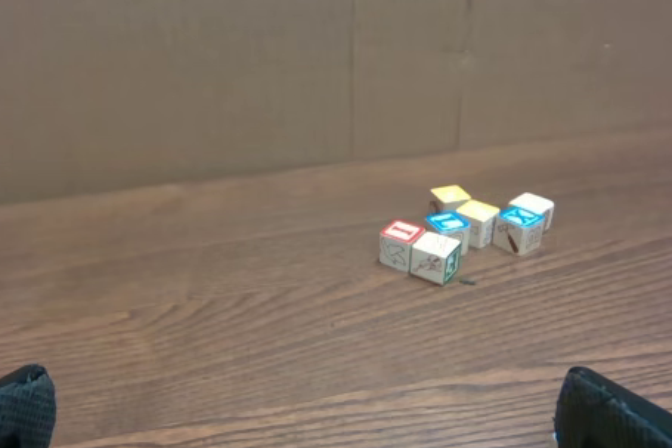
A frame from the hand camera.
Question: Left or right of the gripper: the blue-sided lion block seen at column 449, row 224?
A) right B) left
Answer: A) right

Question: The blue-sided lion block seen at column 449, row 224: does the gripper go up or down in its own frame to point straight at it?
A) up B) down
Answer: B) down

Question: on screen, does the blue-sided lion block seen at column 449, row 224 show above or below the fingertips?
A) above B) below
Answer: A) above

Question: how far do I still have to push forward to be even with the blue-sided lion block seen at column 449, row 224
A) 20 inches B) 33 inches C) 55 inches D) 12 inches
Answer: D) 12 inches

